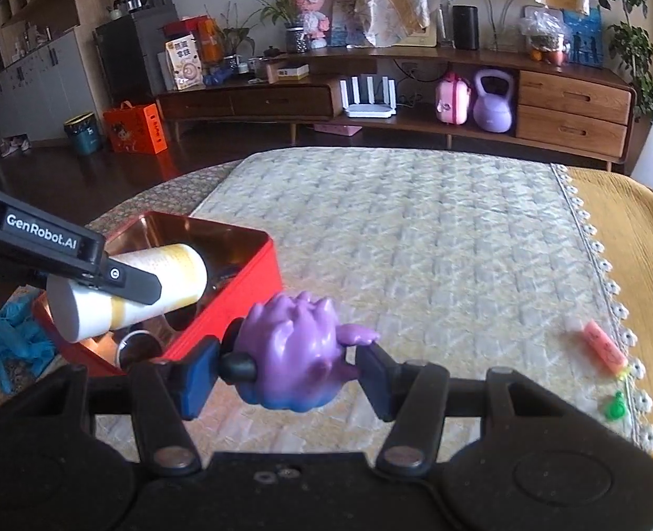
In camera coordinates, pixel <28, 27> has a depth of 2.51 meters.
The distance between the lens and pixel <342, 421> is 0.27 meters.
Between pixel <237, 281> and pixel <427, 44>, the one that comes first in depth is pixel <237, 281>.
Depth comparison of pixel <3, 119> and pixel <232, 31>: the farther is pixel <3, 119>.
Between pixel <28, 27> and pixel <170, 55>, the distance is 2.44 meters.
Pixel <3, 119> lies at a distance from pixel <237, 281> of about 4.84 meters.
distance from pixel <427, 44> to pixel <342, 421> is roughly 1.80 meters
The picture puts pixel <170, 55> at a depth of 1.91 meters.
